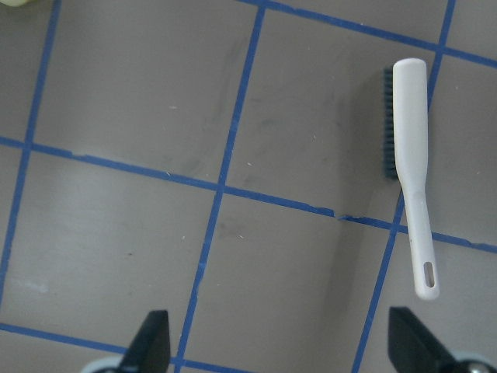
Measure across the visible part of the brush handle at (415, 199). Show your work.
Real size ≈ 26.9 cm
Opposite edges: (407, 59), (421, 298)
Size in the image = √((421 − 407)² + (298 − 59)²) = 239 px
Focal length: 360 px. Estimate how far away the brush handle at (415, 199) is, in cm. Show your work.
Distance = focal length × real size / size in the image = 360 × 26.9 / 239 = 40.5 cm
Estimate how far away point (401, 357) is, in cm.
13.4
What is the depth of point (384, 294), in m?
0.49
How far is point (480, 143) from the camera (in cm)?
47.6
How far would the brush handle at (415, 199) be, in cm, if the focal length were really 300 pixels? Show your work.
Distance = focal length × real size / size in the image = 300 × 26.9 / 239 = 33.8 cm
